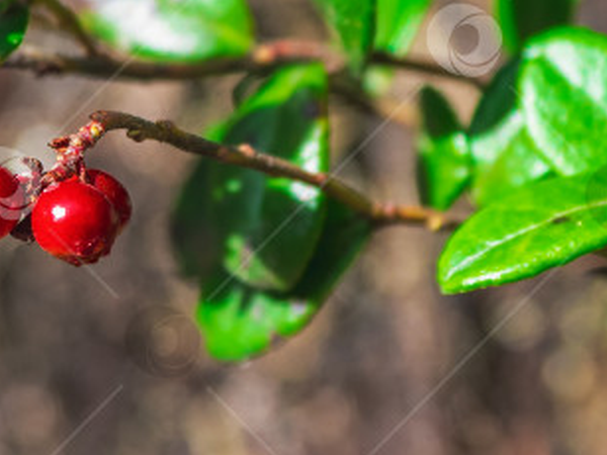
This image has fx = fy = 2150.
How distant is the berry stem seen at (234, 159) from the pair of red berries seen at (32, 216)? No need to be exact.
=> 17 millimetres.
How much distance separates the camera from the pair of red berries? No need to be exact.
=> 176 millimetres.
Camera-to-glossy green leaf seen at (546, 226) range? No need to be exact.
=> 166 millimetres.
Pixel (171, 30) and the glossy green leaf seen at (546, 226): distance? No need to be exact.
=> 56 millimetres.
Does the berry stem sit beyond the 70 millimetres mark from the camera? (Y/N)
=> Y.
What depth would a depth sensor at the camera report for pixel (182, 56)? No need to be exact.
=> 211 millimetres.
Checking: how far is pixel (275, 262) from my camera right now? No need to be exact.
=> 194 millimetres.
